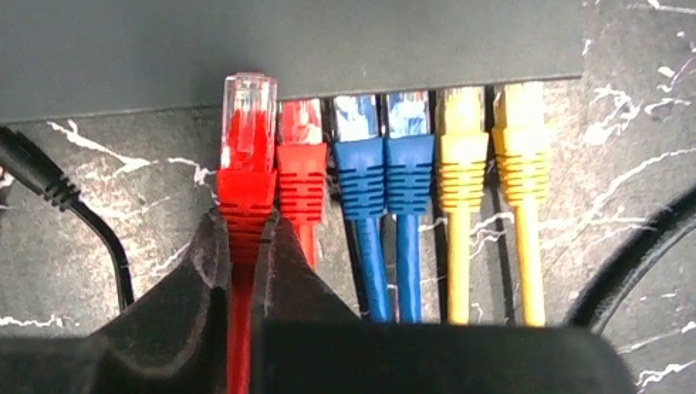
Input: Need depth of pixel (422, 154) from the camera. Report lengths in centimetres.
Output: 16.8 centimetres
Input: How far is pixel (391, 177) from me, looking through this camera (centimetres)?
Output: 17.0 centimetres
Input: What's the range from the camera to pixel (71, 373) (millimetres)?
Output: 36 millimetres
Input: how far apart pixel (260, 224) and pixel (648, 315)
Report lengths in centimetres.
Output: 13.5 centimetres
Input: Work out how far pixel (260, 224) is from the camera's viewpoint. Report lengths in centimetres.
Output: 13.7 centimetres
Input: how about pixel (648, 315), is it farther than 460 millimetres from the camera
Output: No
